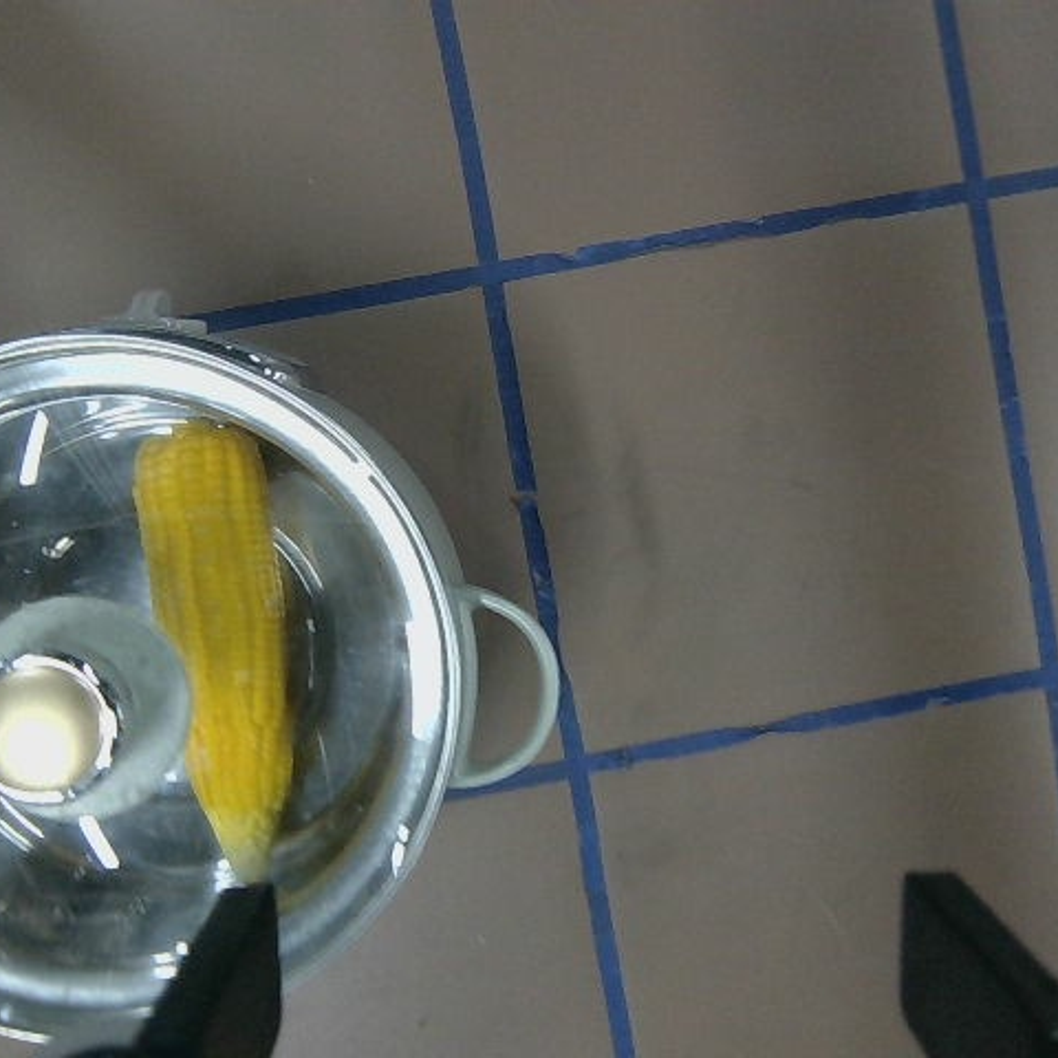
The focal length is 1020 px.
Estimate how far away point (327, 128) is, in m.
0.465
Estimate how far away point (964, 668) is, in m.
0.491
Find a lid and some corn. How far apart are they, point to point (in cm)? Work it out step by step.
Lid: at (9, 847), depth ≈ 39.5 cm
Corn: at (201, 479), depth ≈ 37.4 cm
Gap in the image plane ≈ 16.3 cm
Depth gap = 39.5 - 37.4 = 2.1 cm
Total distance = √(gap in the image plane² + depth gap²) = √(16.3² + 2.1²) = 16.4 cm
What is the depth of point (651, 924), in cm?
48.9
